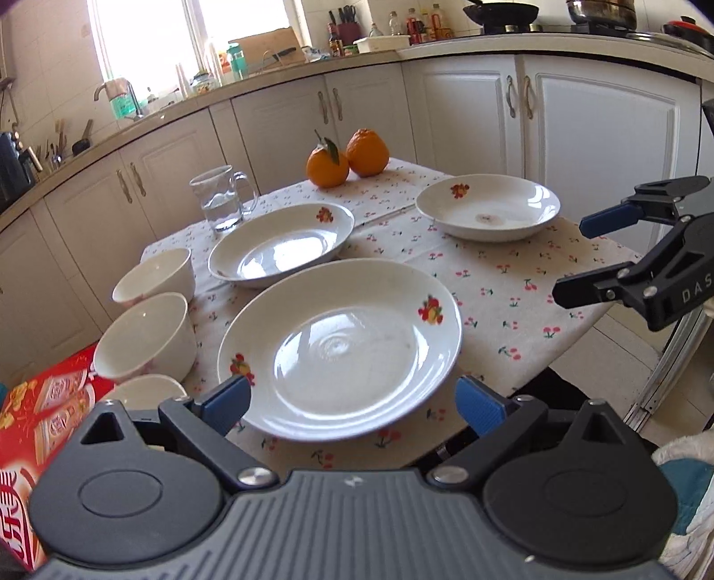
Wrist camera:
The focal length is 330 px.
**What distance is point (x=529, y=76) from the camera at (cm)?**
Point (x=529, y=76) sits about 72.6cm away.

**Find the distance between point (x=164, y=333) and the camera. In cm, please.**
About 29.0cm.

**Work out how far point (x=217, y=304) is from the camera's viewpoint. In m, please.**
Close to 0.352m.

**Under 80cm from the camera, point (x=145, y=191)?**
nope

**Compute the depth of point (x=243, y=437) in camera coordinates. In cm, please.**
Depth: 21.1cm.

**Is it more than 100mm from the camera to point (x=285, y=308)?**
yep

